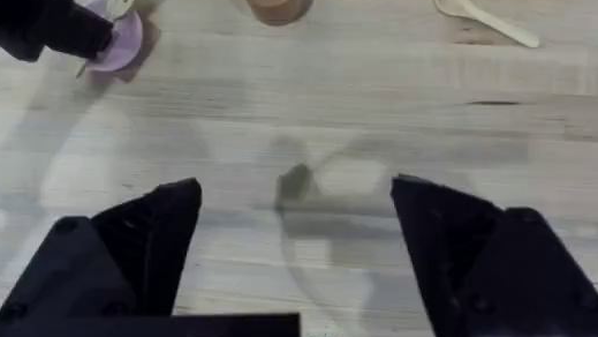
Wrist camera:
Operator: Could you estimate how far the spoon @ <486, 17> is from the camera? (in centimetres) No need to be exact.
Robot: The depth is 42 cm.
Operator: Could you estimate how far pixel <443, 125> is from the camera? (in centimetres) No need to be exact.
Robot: The depth is 43 cm.
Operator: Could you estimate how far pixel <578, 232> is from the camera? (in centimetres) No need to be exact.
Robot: The depth is 42 cm.
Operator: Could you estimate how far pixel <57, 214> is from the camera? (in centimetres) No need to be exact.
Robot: The depth is 45 cm.
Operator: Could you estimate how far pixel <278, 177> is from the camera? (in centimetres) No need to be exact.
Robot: The depth is 44 cm.
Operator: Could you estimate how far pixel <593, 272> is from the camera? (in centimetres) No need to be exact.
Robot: The depth is 42 cm.
